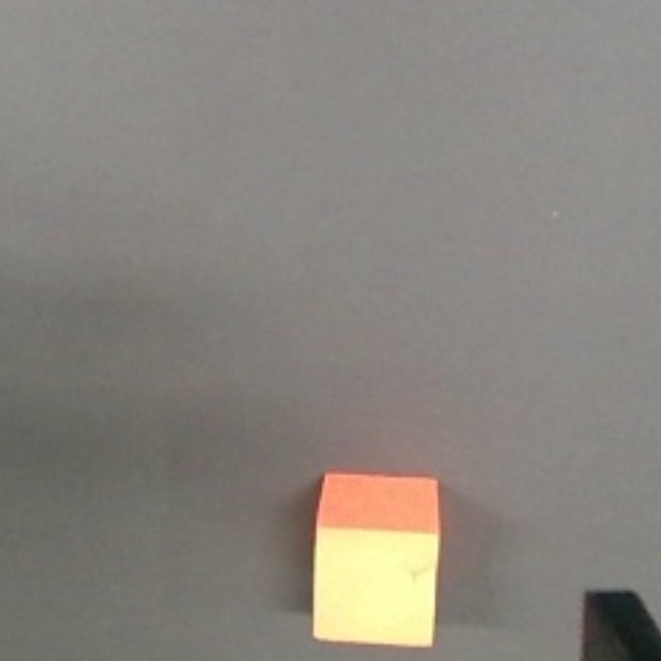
Tell me how wide the orange block at pixel <377, 521> is. In cm, please. A rough figure will do. Say it as you would aloud.
six centimetres
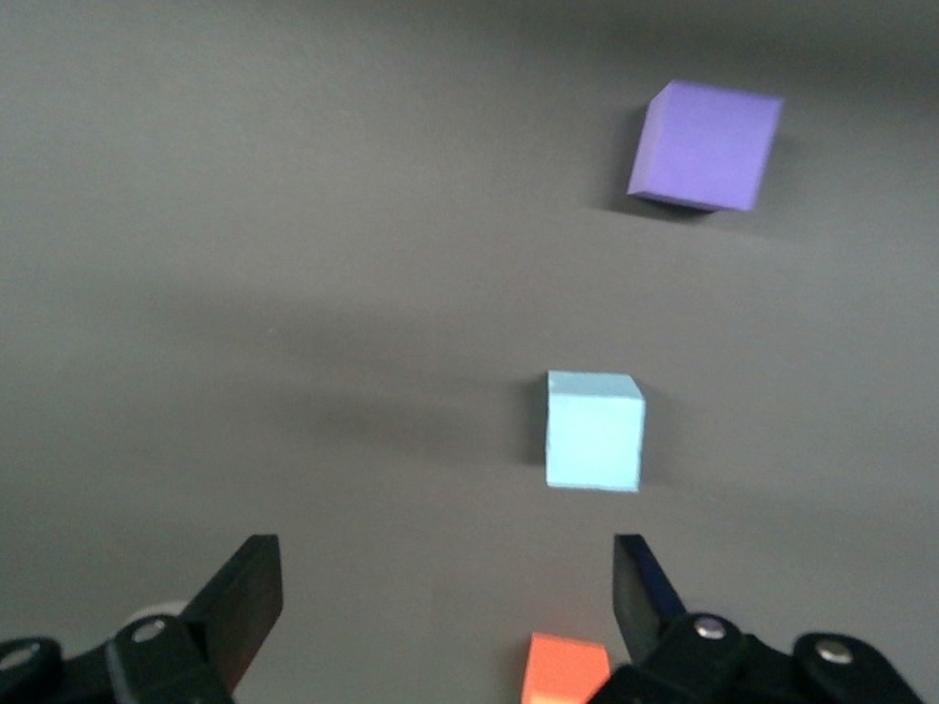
Tell me how wide the purple block at pixel <706, 143> is. In cm, please. A rough figure will do. Say it as you would aloud.
seven centimetres
